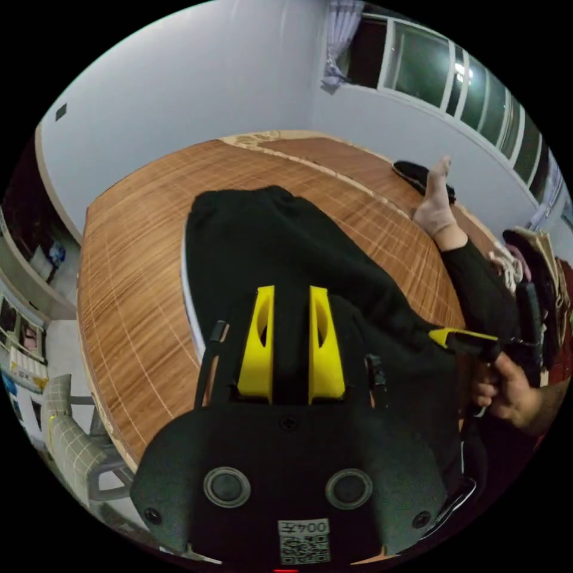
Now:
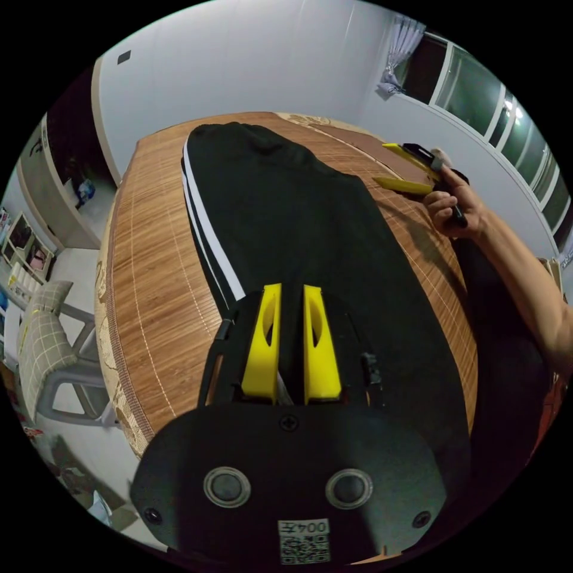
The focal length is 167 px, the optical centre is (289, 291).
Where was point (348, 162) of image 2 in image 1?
[308, 191]
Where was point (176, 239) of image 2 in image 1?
[149, 376]
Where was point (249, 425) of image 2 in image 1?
on the gripper
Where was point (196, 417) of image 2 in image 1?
on the gripper
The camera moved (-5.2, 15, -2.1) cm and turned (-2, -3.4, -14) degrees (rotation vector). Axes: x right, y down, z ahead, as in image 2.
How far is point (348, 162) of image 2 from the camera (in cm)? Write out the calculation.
Same point in image 1: (308, 191)
Lens distortion: too large to triangulate
Estimated depth ≈ 45.6 cm
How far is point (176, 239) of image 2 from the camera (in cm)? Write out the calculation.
Same point in image 1: (149, 376)
Lens distortion: too large to triangulate
Estimated depth ≈ 22.0 cm
